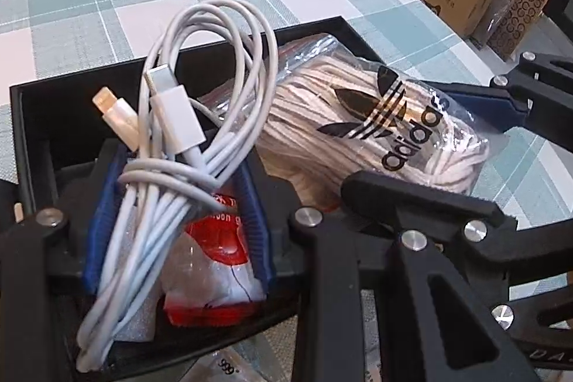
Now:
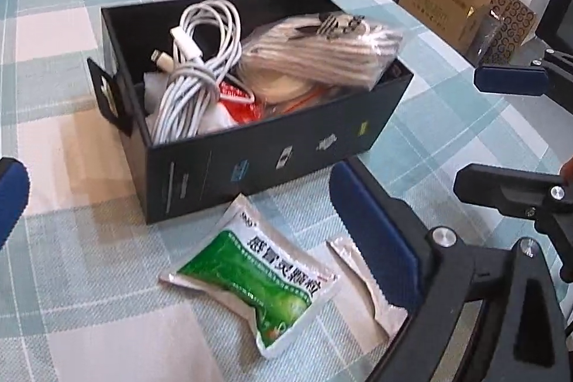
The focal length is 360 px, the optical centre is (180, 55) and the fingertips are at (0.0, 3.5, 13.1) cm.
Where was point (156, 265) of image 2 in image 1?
out of view
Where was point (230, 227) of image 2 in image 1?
out of view
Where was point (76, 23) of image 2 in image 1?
[16, 54]
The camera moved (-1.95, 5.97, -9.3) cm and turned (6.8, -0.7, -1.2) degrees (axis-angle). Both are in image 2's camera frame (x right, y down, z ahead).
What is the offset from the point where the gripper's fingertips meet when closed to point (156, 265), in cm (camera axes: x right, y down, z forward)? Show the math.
Match in image 1: out of view, so can't triangulate
Depth: about 17.1 cm
Right of the camera: about -1.3 cm
Down from the camera: about 11.3 cm
Offset = (right, down, depth) - fingertips = (-1.3, 11.3, 17.1) - (0.0, 3.5, 13.1) = (-1.3, 7.8, 4.0) cm
Between the fingers? no
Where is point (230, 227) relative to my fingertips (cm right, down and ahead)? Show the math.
Match in image 1: out of view, so can't triangulate
Depth: about 18.4 cm
Right of the camera: about 2.8 cm
Down from the camera: about 9.6 cm
Offset = (right, down, depth) - fingertips = (2.8, 9.6, 18.4) - (0.0, 3.5, 13.1) = (2.8, 6.1, 5.3) cm
Between the fingers? no
